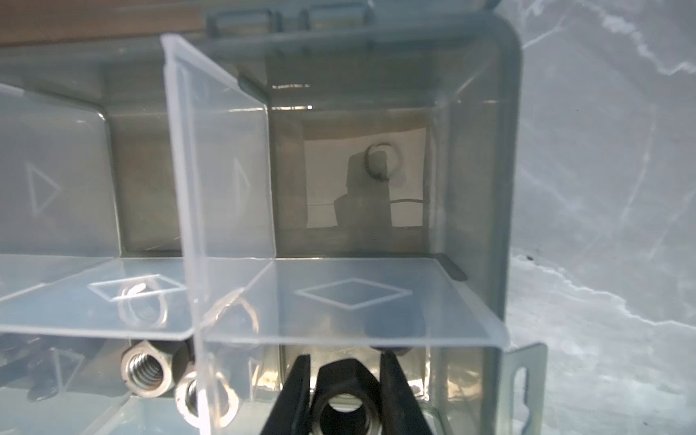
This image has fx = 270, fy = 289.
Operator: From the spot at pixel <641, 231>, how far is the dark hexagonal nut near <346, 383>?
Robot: 12.7 cm
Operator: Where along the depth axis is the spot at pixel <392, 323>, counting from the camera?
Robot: 6.6 cm
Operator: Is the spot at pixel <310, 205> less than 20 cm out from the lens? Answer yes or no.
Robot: yes
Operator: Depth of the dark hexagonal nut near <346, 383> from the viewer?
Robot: 7.9 cm
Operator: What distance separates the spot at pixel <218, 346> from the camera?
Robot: 7.0 cm
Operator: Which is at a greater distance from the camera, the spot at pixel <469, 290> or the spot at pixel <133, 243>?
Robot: the spot at pixel <133, 243>
